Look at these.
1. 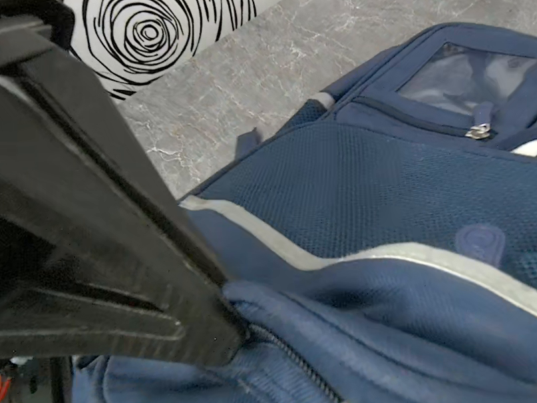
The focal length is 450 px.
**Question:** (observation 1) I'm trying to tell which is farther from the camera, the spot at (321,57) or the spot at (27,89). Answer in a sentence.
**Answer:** It would be the spot at (321,57).

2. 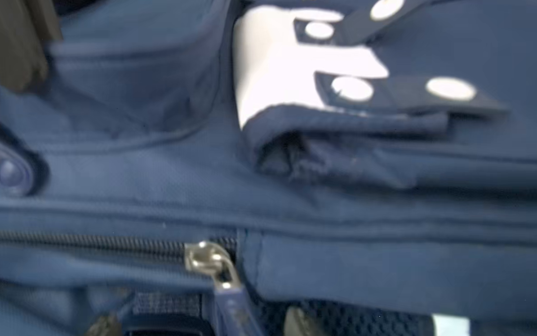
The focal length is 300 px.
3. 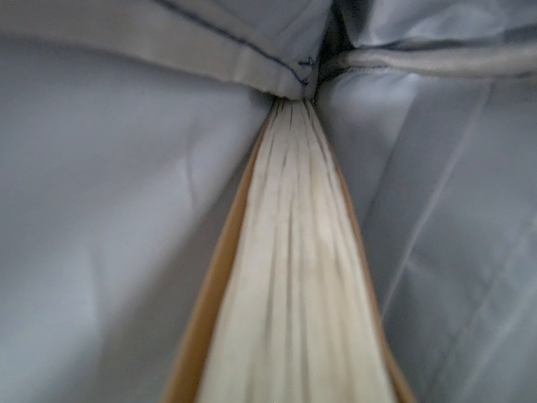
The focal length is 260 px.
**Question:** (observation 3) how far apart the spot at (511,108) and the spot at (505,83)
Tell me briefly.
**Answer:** Somewhere around 0.6 cm.

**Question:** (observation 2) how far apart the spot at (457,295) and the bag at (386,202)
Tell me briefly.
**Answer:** Close to 3.0 cm.

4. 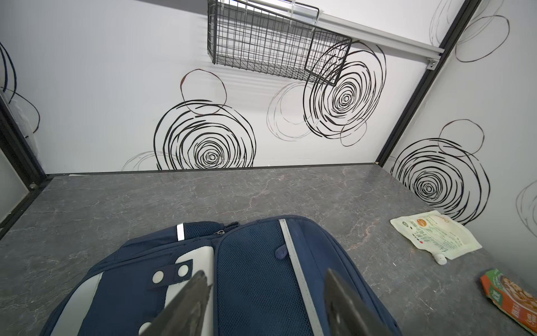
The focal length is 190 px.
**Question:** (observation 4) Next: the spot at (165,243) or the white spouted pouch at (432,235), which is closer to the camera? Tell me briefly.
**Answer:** The spot at (165,243), it seems.

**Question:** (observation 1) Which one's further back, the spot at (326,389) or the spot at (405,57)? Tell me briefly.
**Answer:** Farther: the spot at (405,57)

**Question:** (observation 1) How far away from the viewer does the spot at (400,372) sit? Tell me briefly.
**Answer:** Somewhere near 8.4 cm.

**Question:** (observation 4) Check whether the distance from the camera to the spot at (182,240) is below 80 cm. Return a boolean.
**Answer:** true

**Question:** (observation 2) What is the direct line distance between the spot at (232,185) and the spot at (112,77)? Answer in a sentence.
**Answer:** My estimate is 4.6 cm.

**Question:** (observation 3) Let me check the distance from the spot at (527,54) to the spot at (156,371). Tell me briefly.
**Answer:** Straight line: 12.3 cm.

